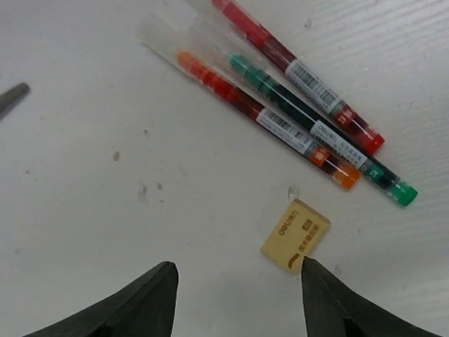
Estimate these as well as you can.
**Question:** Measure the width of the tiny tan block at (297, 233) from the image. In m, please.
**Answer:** Somewhere near 0.023 metres.

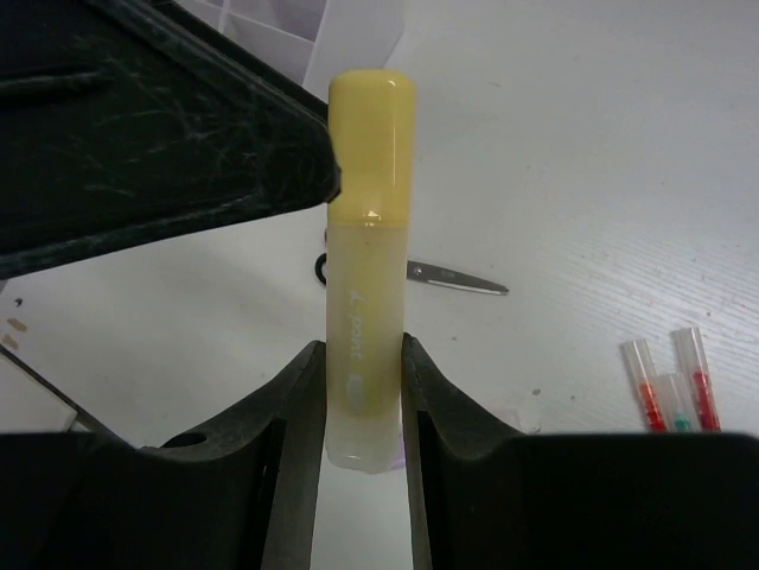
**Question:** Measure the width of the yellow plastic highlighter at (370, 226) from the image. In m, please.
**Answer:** Somewhere near 0.023 metres.

